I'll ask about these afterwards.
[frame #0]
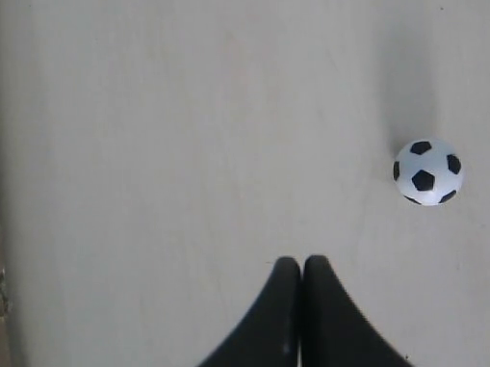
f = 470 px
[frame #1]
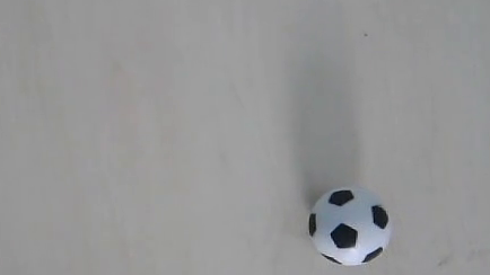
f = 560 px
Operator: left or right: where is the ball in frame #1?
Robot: right
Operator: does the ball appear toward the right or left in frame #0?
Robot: right
